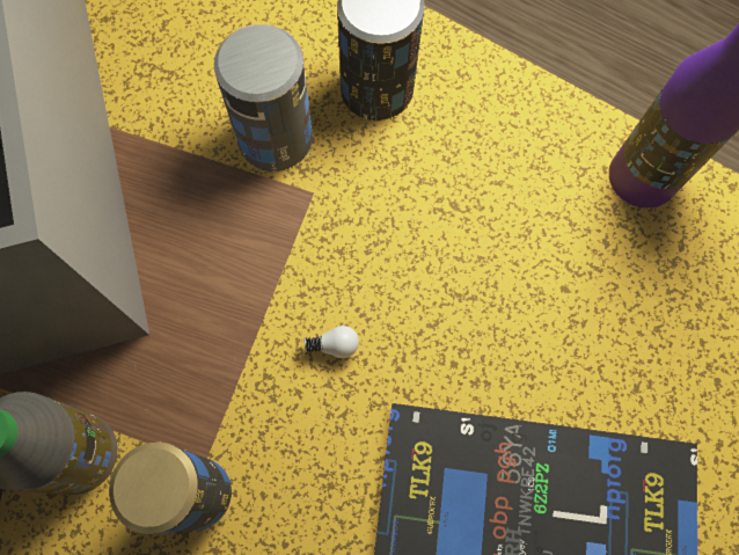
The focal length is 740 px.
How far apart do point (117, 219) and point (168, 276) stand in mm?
62

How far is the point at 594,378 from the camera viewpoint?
0.594m

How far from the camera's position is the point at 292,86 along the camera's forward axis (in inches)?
21.14

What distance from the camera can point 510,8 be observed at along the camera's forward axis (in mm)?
1489

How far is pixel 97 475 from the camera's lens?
21.33 inches

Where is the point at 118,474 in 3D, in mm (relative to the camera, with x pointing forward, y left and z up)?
(436, 150, -117)

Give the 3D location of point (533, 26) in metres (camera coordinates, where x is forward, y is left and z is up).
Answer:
(1.477, -0.323, 0.497)

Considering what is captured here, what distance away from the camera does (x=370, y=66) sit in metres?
0.580

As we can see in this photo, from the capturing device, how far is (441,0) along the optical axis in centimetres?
149.3

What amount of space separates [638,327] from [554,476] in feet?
0.469

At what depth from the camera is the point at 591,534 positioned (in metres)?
0.549

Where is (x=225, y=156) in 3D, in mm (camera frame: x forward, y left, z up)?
(650, 127, 106)

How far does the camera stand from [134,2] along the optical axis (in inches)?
27.48

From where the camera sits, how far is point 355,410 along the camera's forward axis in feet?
1.913
